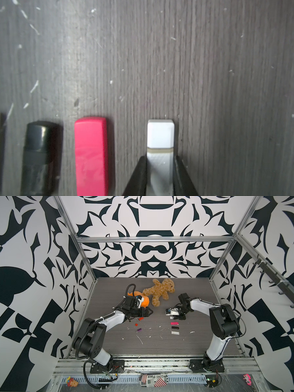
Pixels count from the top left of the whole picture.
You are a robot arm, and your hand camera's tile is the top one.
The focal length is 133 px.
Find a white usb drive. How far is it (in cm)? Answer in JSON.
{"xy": [159, 141], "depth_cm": 8.7}
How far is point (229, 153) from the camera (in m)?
0.10
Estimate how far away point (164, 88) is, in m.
0.09
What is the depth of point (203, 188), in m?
0.10
